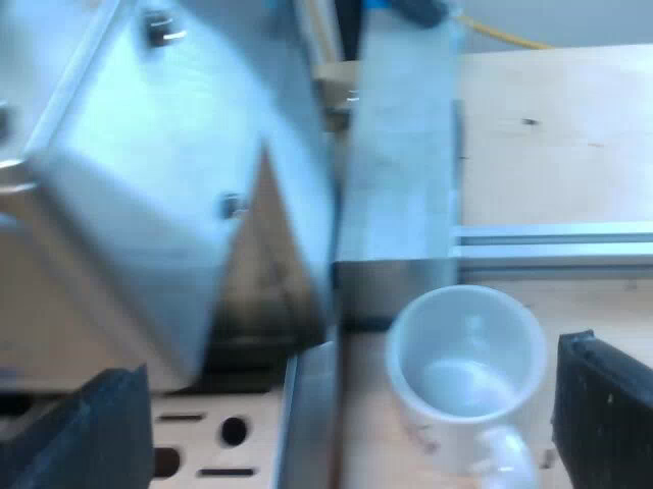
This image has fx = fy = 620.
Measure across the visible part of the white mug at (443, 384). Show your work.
Real size ≈ 7.4 cm
Endpoints: (390, 381), (535, 390)
Size in pixels = sqrt((535 - 390)^2 + (390 - 381)^2) = 145 px
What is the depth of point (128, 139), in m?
0.185
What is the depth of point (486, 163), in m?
0.541
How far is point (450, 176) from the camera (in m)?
0.431
